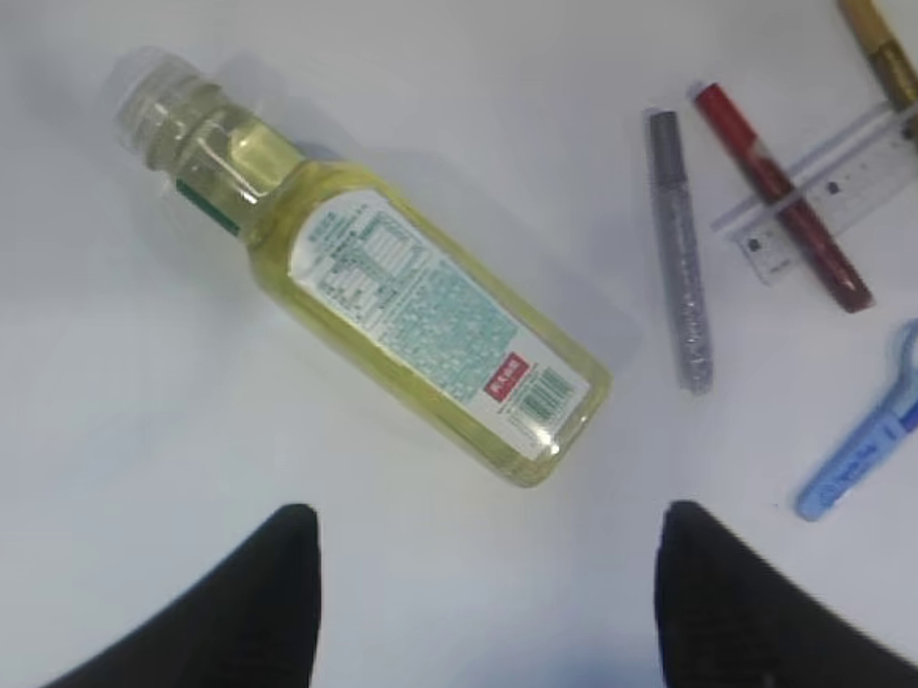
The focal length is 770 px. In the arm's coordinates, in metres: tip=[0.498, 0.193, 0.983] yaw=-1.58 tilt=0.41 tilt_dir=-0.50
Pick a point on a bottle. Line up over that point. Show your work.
Bottle: pixel (383, 307)
Going straight down, the gripper lands at: (382, 421)
Offset right in the image ≈ -0.004 m
Offset up in the image ≈ 0.046 m
Image right, in the arm's axes = (cos(yaw), sin(yaw)) = (cos(-1.58), sin(-1.58)) = (-0.009, -1.000)
Image up, in the arm's axes = (-sin(yaw), cos(yaw)) = (1.000, -0.009)
Move = offset right × image right + offset up × image up = -0.004 × (-0.009, -1.000) + 0.046 × (1.000, -0.009) = (0.046, 0.004) m
Goal = tip + move = (0.498, 0.193) + (0.046, 0.004) = (0.544, 0.197) m
Distance to move = √(0.046² + 0.004²) = 0.046 m
Lined up to begin with (within 0.02 m)? 0.046 ≥ 0.02, so no
